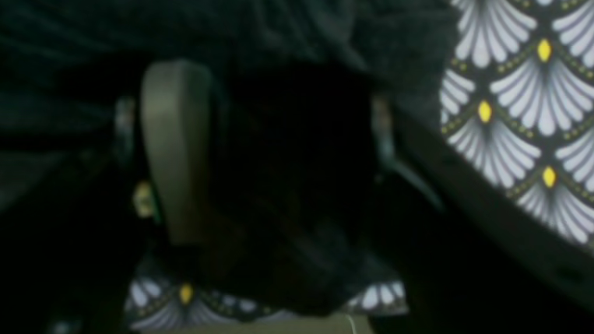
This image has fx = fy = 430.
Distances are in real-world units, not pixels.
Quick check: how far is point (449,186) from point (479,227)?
1.0 centimetres.

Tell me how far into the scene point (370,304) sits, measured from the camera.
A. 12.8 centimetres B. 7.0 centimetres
A

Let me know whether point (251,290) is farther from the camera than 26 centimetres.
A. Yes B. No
B

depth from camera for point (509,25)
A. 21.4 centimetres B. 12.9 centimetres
B

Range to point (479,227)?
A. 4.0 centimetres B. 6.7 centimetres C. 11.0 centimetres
B

